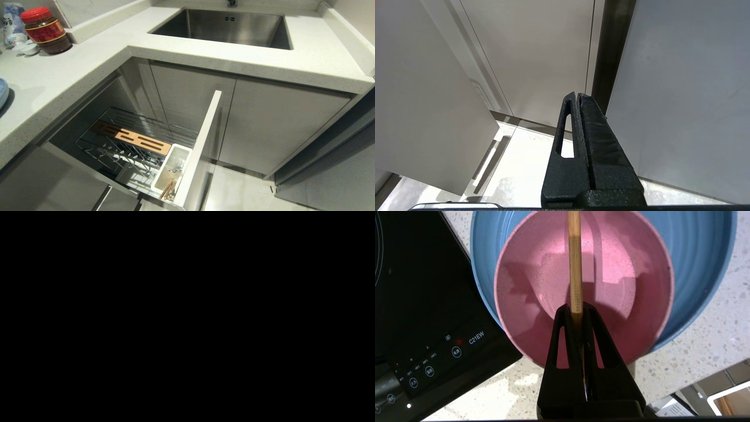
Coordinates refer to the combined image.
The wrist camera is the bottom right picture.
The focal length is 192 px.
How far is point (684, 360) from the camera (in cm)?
16.0
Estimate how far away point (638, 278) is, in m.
0.15
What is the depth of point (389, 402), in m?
0.24
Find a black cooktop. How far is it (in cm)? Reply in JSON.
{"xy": [427, 299], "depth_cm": 21.4}
